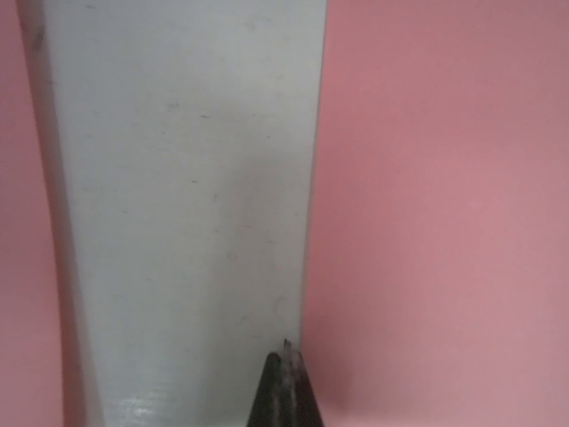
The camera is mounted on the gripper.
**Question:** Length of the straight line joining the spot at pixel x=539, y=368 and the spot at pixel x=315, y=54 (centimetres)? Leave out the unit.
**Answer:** 12.7

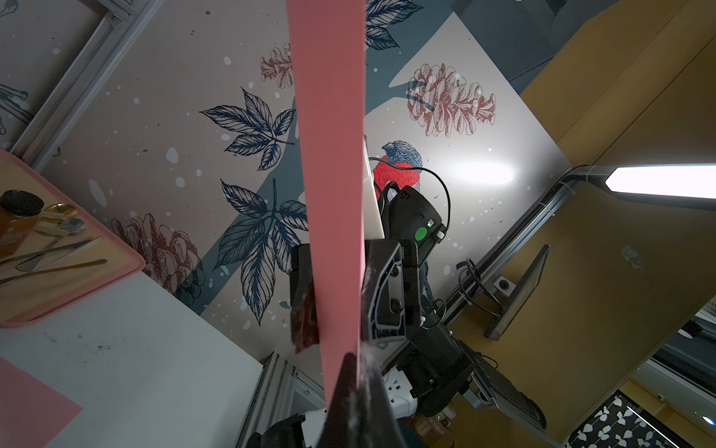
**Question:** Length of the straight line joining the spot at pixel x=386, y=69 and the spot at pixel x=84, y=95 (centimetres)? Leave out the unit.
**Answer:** 69.8

